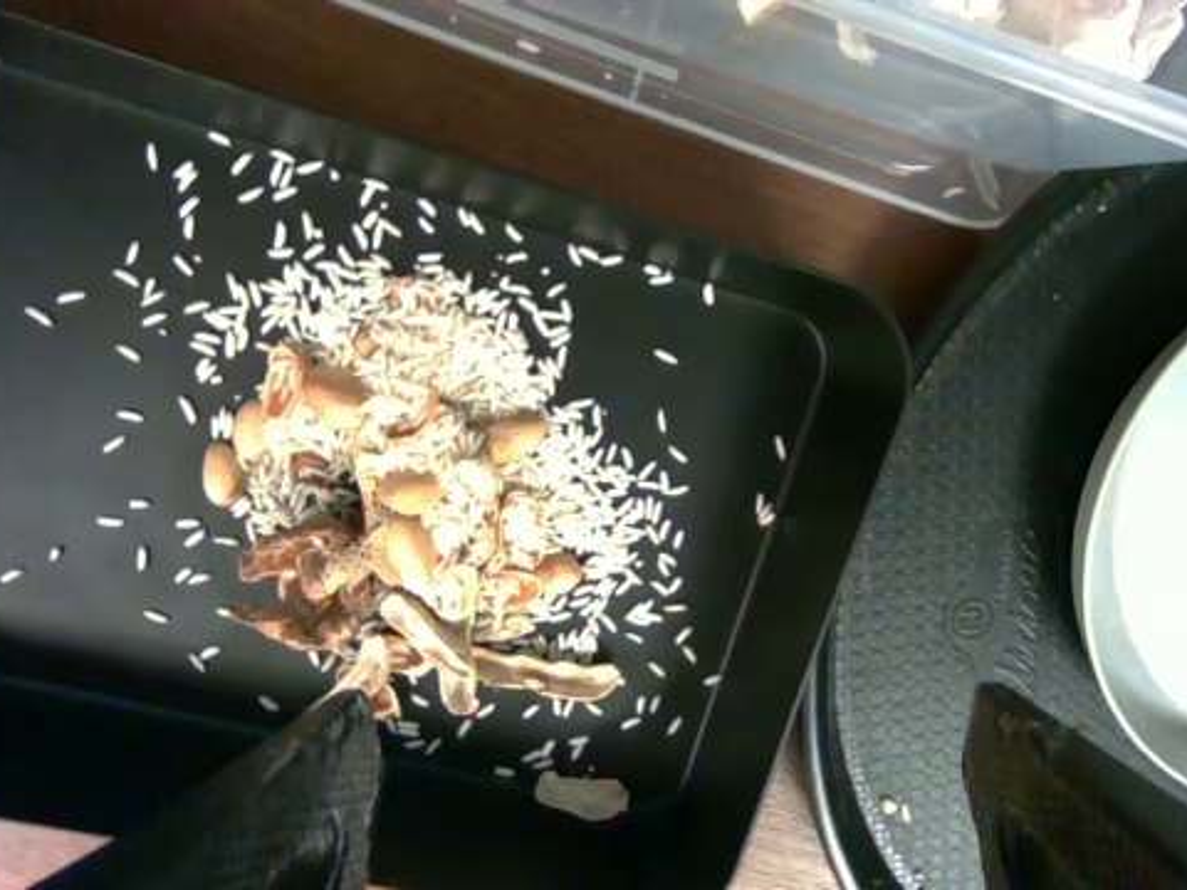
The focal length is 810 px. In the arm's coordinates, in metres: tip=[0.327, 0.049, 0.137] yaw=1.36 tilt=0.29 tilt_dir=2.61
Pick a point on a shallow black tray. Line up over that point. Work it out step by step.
Shallow black tray: at (35, 668)
Where the gripper would land: (630, 474)
Offset right in the image ≈ -0.173 m
Offset up in the image ≈ -0.055 m
Image right, in the arm's axes = (cos(yaw), sin(yaw)) = (cos(1.36), sin(1.36)) = (0.209, 0.978)
Image up, in the arm's axes = (-sin(yaw), cos(yaw)) = (-0.978, 0.209)
Move = offset right · image right + offset up · image up = -0.173 · (0.209, 0.978) + (-0.055) · (-0.978, 0.209) = (0.018, -0.181) m
New position = tip + move = (0.327, 0.049) + (0.018, -0.181) = (0.345, -0.132) m
Distance to move = √(0.018² + (-0.181)²) = 0.182 m
Lined up before the move (within 0.02 m)? 0.182 ≥ 0.02, so no
